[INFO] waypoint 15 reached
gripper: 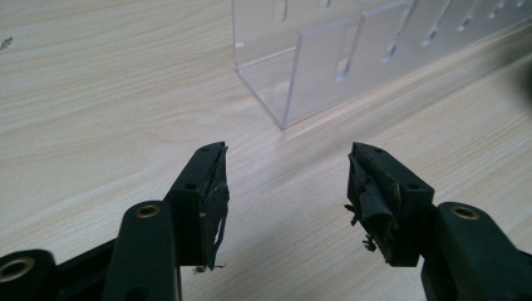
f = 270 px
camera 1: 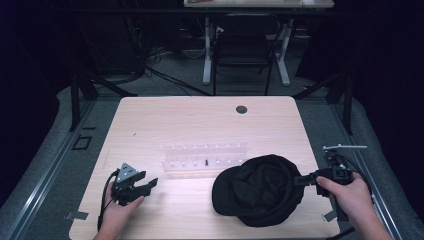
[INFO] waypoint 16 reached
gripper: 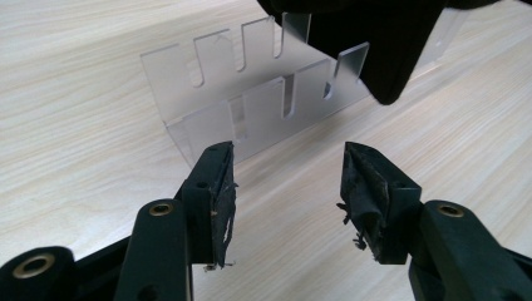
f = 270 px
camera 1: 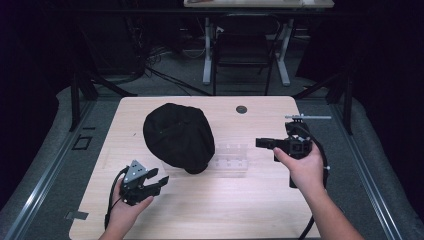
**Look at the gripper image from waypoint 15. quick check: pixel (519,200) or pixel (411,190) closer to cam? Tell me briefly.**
Going with pixel (411,190).

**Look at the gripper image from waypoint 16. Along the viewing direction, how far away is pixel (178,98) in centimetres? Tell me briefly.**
Roughly 20.6 cm from the viewpoint.

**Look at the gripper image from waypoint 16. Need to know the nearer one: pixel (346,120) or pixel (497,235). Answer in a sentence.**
The closer one is pixel (497,235).

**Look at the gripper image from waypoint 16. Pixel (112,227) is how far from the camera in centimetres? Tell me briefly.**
Roughly 17.4 cm from the viewpoint.

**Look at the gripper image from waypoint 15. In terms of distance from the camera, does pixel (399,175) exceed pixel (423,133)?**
no

